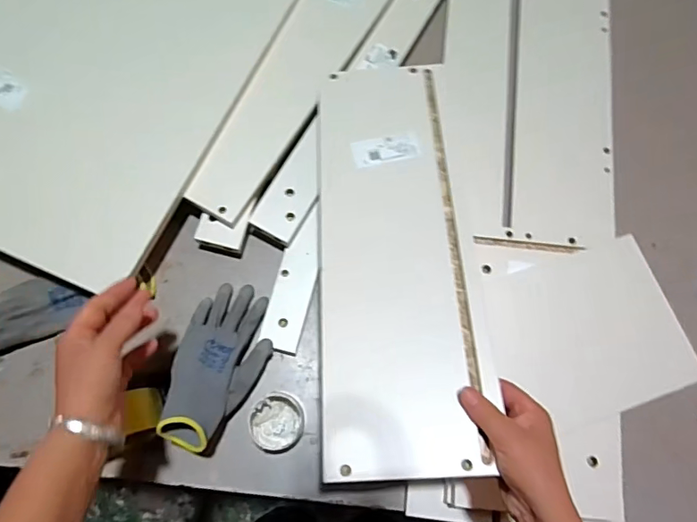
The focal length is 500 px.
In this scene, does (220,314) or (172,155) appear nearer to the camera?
(220,314)

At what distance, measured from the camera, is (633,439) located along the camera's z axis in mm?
600

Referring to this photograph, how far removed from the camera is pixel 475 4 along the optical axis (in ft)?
2.591

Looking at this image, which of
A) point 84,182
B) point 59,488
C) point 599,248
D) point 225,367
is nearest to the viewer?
point 59,488

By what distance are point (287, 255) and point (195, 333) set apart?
150 mm

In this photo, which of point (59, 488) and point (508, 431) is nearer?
point (59, 488)

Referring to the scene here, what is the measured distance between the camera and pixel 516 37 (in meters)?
0.783

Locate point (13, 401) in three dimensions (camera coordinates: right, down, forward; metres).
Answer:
(-0.402, 0.169, 0.602)

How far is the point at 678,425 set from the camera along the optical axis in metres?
0.614

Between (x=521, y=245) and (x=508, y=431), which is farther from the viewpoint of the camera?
(x=521, y=245)

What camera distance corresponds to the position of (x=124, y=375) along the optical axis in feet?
1.539

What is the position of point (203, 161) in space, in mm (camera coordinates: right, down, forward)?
(-187, -128, 646)

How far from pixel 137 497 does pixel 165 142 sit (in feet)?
3.055

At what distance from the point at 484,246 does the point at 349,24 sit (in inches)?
14.92

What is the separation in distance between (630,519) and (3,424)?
0.743 meters

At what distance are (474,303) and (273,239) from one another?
27.1 cm

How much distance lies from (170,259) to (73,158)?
260 millimetres

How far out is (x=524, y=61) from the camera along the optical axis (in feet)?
2.530

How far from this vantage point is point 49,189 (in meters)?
0.729

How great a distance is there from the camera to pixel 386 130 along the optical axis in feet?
1.983

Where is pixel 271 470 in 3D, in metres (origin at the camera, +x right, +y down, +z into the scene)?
(-0.091, 0.246, 0.590)

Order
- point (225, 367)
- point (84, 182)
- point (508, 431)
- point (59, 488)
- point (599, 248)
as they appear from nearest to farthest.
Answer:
1. point (59, 488)
2. point (508, 431)
3. point (225, 367)
4. point (599, 248)
5. point (84, 182)

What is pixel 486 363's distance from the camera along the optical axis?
0.470m
